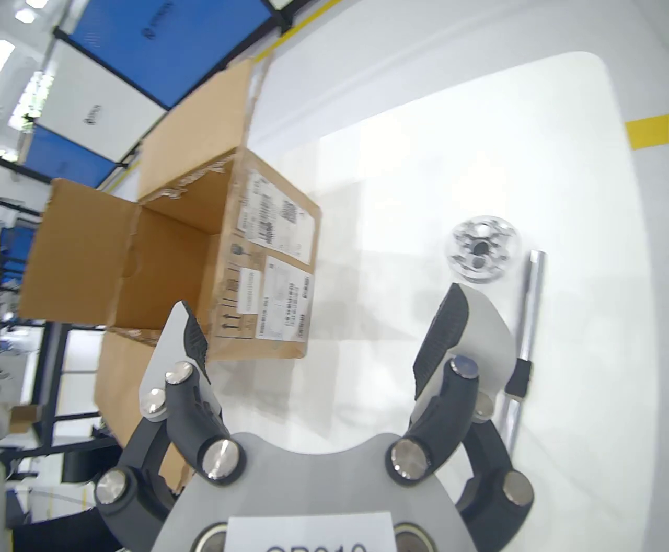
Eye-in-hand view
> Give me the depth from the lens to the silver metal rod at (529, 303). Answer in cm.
23.0 centimeters
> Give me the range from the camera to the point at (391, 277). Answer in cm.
32.5 centimeters
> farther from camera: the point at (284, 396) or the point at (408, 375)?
the point at (284, 396)
